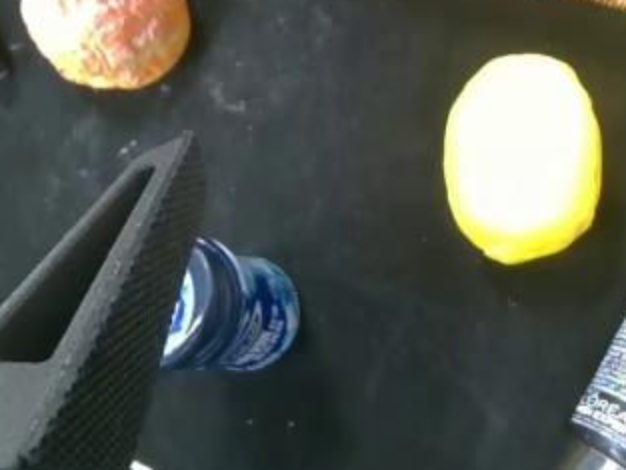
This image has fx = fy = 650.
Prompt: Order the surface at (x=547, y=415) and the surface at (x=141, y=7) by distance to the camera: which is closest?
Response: surface at (x=547, y=415)

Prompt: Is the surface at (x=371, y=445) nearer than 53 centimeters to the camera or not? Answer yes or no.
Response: Yes.

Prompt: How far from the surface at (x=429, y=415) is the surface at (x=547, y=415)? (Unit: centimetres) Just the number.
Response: 4.7

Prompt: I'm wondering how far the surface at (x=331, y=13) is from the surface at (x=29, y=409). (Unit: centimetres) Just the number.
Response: 27.5

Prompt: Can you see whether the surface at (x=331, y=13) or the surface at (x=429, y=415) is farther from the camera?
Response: surface at (x=331, y=13)

